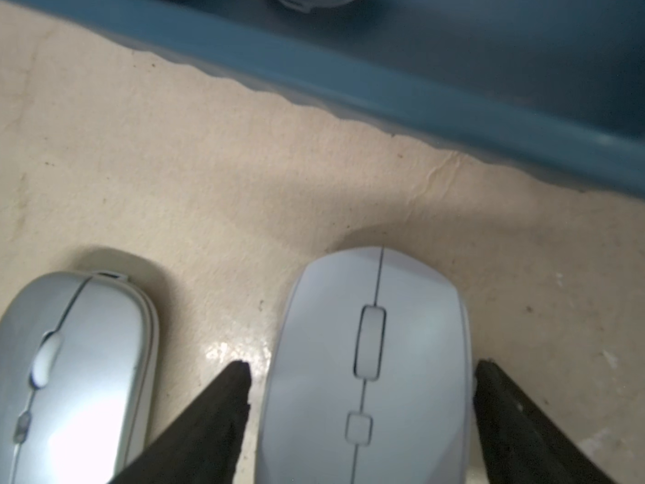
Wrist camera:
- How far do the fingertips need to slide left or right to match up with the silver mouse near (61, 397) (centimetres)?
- left by 9.6 centimetres
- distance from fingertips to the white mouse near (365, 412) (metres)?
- 0.014 metres
